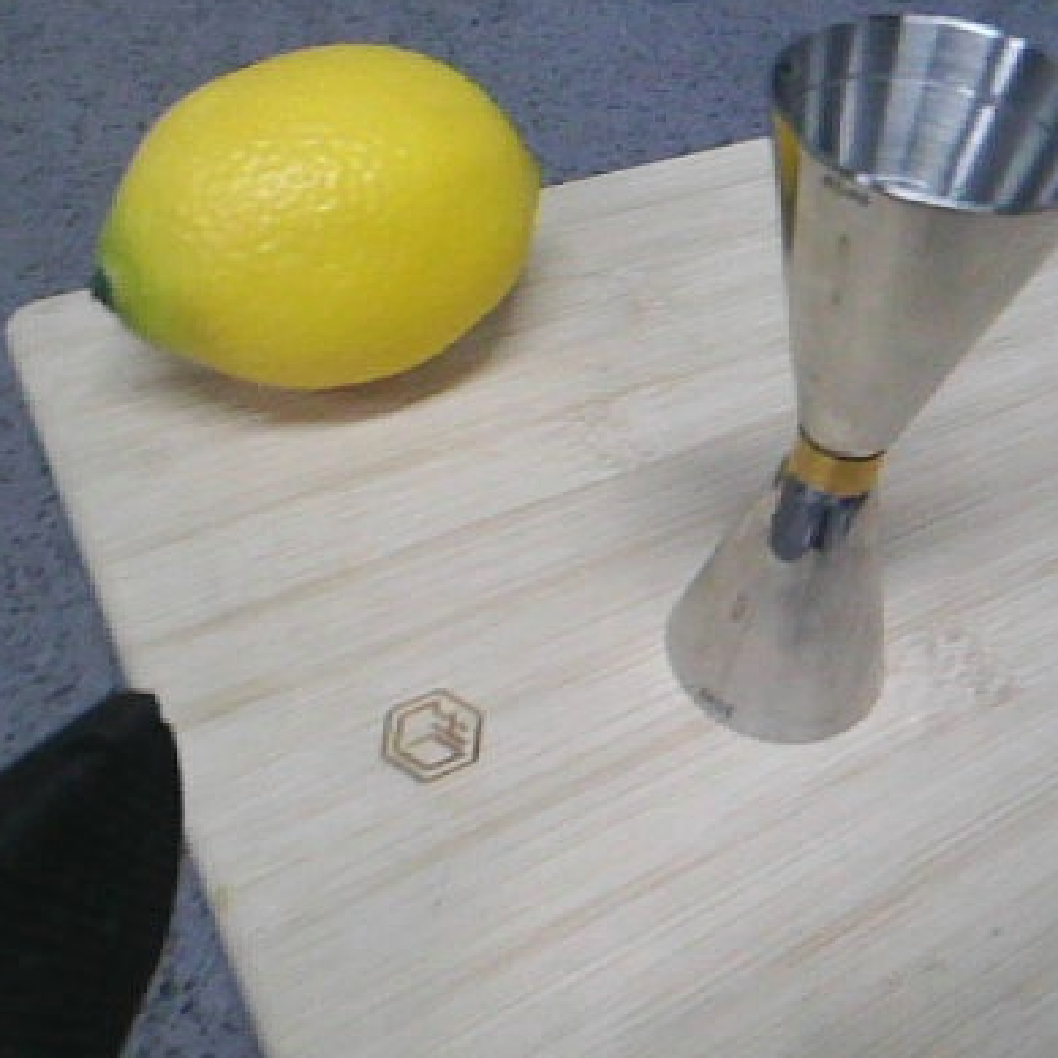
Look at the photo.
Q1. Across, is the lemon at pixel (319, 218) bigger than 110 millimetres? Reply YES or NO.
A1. NO

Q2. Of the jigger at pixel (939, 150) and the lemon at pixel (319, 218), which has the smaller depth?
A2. The jigger

